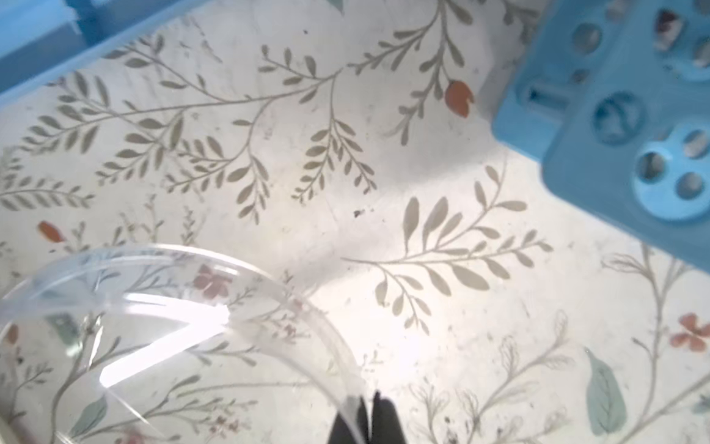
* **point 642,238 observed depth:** 2.8 inches
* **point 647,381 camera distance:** 5.7 inches
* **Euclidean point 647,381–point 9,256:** 9.4 inches
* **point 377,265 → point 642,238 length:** 3.3 inches
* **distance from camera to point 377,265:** 5.7 inches
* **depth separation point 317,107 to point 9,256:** 1.4 inches
